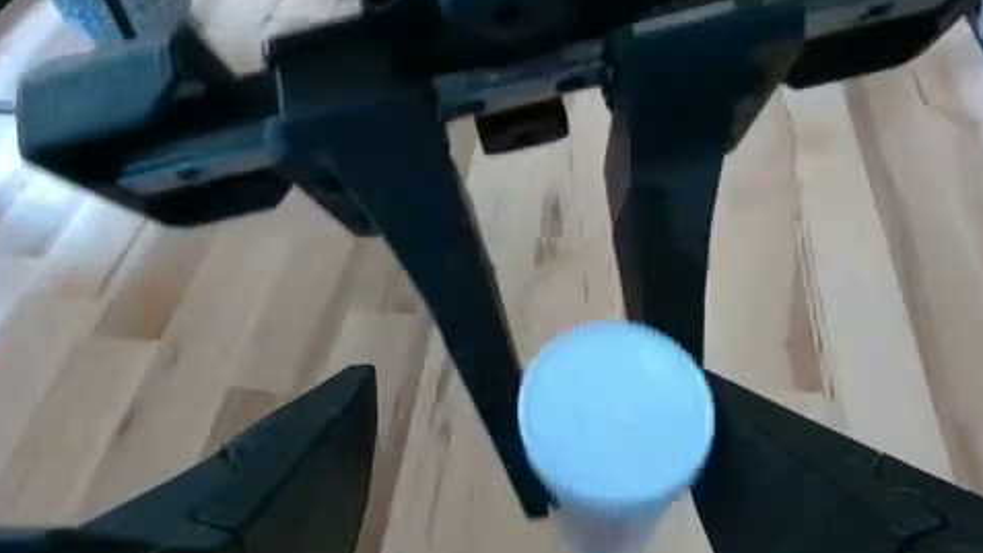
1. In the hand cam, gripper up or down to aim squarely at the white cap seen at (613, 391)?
It has to go up to point at the white cap seen at (613, 391).
